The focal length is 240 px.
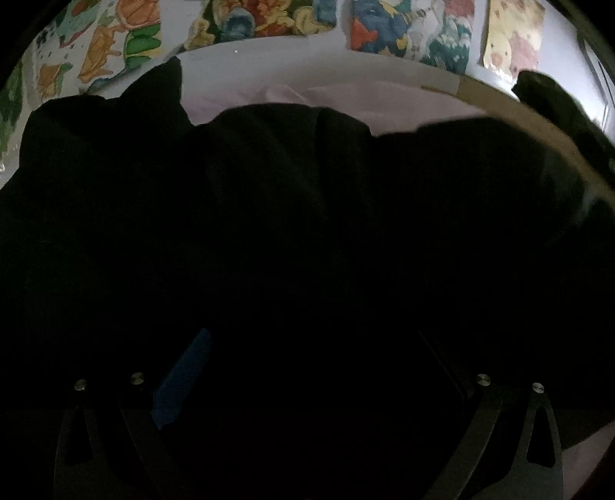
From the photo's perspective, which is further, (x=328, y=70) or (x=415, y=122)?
(x=328, y=70)

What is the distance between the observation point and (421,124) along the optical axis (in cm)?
17.1

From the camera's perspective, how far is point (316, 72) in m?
0.279

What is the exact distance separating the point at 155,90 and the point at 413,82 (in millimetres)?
401

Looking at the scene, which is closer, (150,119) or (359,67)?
(150,119)

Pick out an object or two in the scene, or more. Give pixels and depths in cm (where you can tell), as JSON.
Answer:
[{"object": "wooden bed rail", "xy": [538, 127]}, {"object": "large black sweater", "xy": [269, 200]}, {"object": "pink bed sheet", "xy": [384, 100], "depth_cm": 20.5}]

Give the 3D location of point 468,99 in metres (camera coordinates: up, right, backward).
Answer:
(0.281, 0.283, -0.273)

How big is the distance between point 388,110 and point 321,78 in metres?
0.175

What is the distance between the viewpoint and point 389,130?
0.171m

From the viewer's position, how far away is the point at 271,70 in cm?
26.4

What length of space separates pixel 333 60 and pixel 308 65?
0.041 metres

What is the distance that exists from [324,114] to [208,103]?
18.0 centimetres

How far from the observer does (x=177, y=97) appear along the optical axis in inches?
5.65

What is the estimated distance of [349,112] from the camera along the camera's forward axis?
199mm

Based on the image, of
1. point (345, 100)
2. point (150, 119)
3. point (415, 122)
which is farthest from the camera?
point (345, 100)

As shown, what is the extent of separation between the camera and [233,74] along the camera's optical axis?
0.255 meters

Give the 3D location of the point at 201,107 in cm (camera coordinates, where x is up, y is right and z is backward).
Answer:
(18.3, -13.0, -22.1)

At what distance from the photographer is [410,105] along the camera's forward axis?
19.5 centimetres
